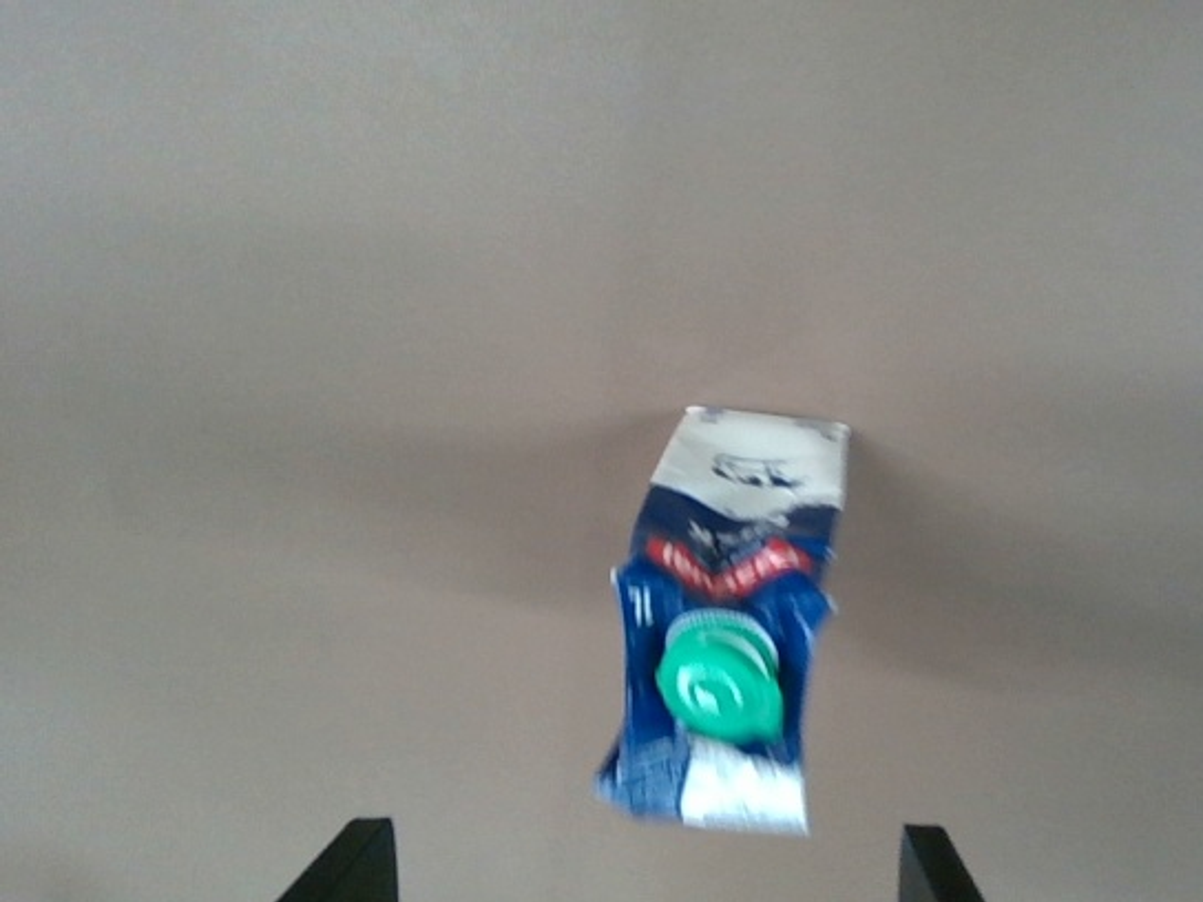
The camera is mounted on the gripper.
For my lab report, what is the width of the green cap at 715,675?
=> 32 millimetres.
